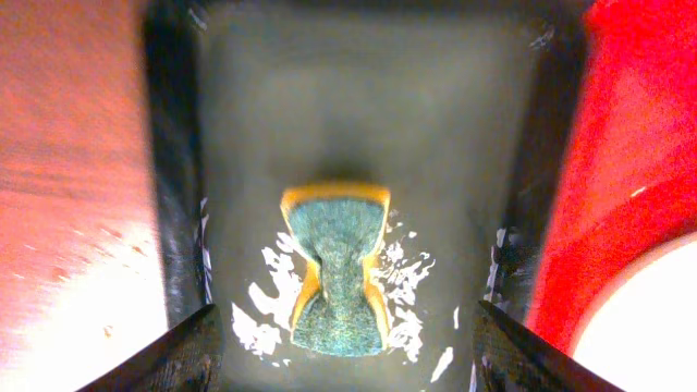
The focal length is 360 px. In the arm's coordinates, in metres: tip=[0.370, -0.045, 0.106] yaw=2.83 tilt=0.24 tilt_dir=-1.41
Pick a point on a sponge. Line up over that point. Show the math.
Sponge: pixel (334, 211)
Spot straight below the gripper: (367, 222)
Error right in the image ≈ -0.017 m
Error up in the image ≈ 0.006 m
Image right, in the arm's axes = (cos(yaw), sin(yaw)) = (cos(2.83), sin(2.83)) = (-0.952, 0.307)
Image up, in the arm's axes = (-sin(yaw), cos(yaw)) = (-0.307, -0.952)
Move = error right × image right + error up × image up = -0.017 × (-0.952, 0.307) + 0.006 × (-0.307, -0.952) = (0.014, -0.011) m
New position = tip + move = (0.370, -0.045) + (0.014, -0.011) = (0.384, -0.056) m
Distance to move = √(0.014² + (-0.011)²) = 0.018 m
Lined up already (within 0.02 m)? 0.018 < 0.02, so yes
